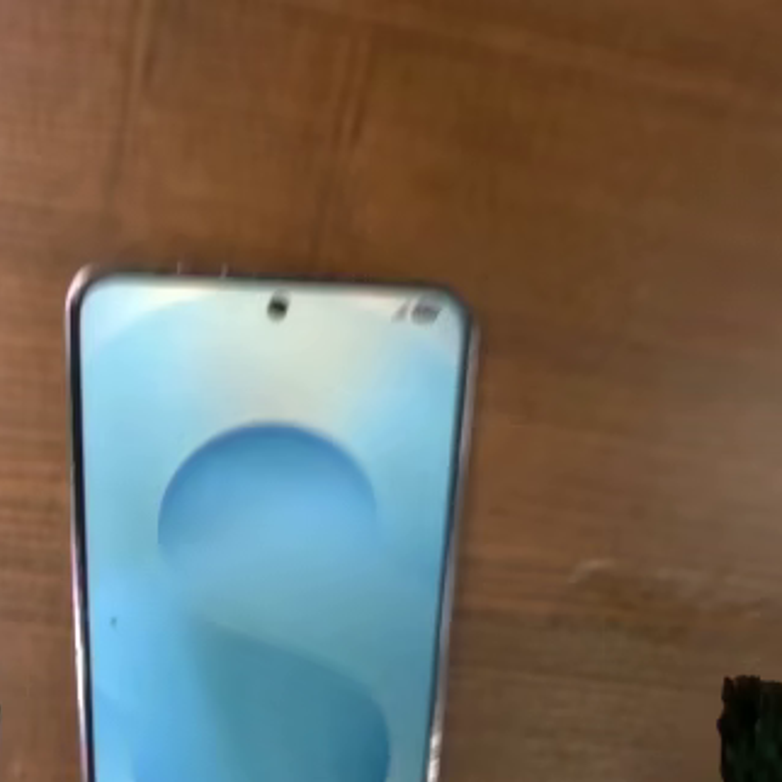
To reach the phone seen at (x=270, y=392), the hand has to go left.
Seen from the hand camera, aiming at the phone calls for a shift up.
